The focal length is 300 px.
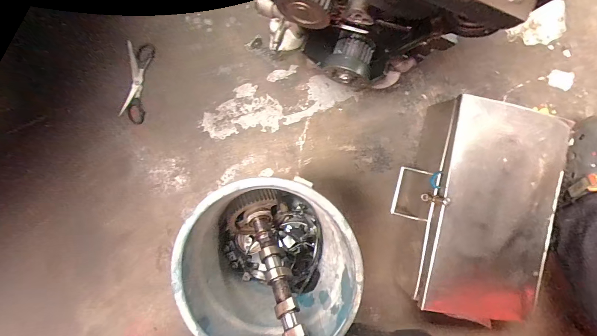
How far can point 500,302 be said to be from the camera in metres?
0.582

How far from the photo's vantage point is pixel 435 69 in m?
0.682

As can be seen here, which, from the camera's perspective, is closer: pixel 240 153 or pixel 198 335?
pixel 198 335

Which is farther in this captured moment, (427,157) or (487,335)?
(487,335)

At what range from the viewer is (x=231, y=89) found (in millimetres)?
656

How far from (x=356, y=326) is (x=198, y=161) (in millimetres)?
485

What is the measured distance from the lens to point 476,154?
0.551 meters

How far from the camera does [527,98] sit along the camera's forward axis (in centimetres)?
69.5

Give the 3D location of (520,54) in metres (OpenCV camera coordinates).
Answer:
(0.503, -0.258, 0.692)

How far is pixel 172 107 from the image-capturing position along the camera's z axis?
65.0 centimetres

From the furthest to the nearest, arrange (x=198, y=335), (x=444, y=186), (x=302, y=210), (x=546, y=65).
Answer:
(x=546, y=65)
(x=302, y=210)
(x=444, y=186)
(x=198, y=335)

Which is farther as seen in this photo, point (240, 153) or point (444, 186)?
point (240, 153)

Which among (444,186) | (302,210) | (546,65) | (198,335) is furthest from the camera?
(546,65)

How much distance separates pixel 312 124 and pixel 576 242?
21.86 inches

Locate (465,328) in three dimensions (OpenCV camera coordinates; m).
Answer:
(0.393, 0.378, 0.720)

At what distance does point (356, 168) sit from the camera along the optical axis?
2.217 feet

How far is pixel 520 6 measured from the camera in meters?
0.186

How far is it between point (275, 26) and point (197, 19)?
0.288m

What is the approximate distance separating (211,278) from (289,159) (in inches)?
11.25

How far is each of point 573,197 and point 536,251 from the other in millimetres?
154

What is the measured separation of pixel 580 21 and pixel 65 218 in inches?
46.28

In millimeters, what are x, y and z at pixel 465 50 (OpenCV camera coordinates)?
(376, -264, 686)

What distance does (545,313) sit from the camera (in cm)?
73.0
